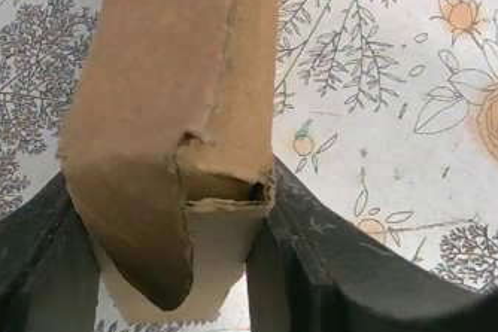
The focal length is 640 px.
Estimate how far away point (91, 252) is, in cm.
11.6
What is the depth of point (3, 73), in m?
0.27
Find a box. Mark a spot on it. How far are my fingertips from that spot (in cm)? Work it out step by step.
Where the fingertips would meet: at (183, 168), depth ~ 14.9 cm
Box: at (164, 143), depth ~ 9.4 cm
Ahead = object depth - fingertip depth = 9.4 - 14.9 = -5.5 cm
Right of the fingertips ~ -0.2 cm
Down from the fingertips ~ -1.0 cm
Distance = sqrt(ahead**2 + right**2 + down**2) = sqrt((-5.5)**2 + (-0.2)**2 + (-1.0)**2) = 5.6 cm
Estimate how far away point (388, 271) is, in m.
0.08
